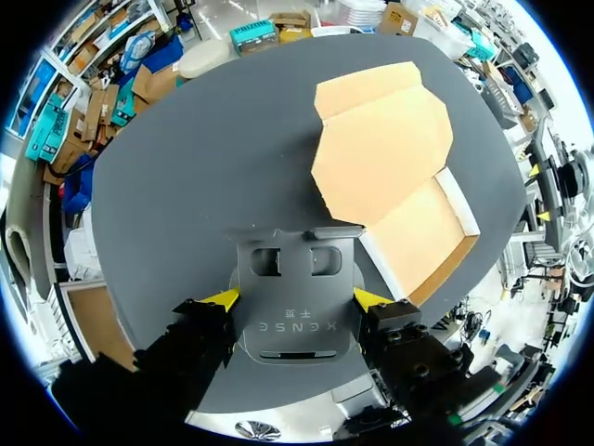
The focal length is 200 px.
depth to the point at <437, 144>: 0.228 m
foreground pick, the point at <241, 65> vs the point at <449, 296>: The point at <449, 296>
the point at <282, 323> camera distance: 0.089 m
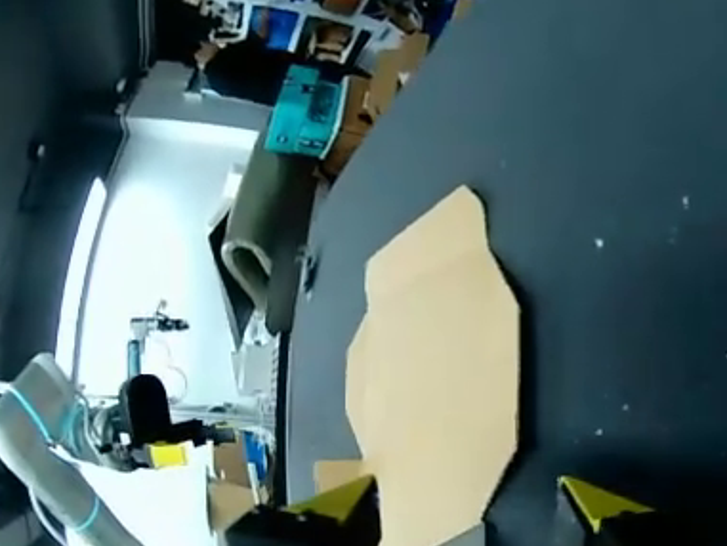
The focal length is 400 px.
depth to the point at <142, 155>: 3.309 m
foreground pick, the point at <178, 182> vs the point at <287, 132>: The point at <287, 132>
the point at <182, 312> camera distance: 3.110 m
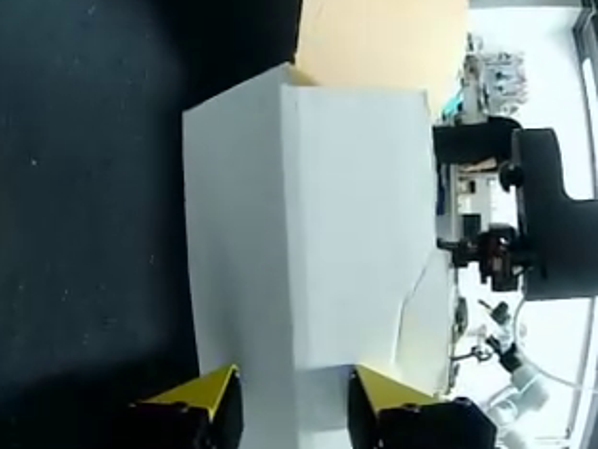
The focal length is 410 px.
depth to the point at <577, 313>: 3.859 m
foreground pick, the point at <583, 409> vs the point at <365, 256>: The point at <365, 256>
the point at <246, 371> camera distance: 0.114 m
